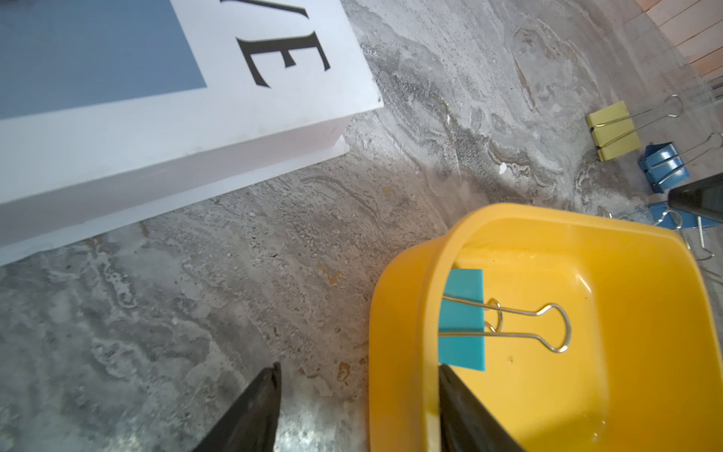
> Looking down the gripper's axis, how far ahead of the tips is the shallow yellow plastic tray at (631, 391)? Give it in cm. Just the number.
5.6
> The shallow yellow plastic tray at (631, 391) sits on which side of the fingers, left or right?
right
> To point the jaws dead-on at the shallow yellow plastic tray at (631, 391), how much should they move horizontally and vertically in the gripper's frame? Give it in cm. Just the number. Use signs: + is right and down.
[20.8, 10.2]
